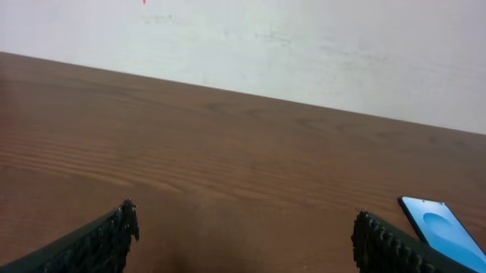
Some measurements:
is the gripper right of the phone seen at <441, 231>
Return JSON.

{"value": false}

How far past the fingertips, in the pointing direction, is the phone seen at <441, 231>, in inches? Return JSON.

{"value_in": 6.6}

